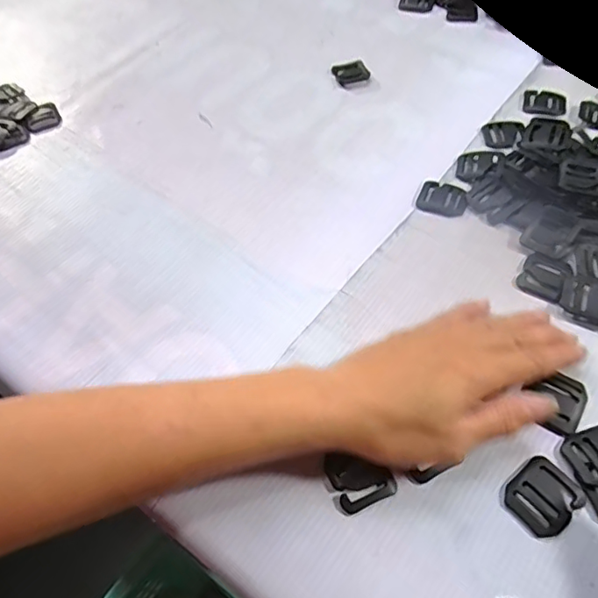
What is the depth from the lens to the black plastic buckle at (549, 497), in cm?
27.1
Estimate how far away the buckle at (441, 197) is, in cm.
39.7
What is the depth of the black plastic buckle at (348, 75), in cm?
50.1
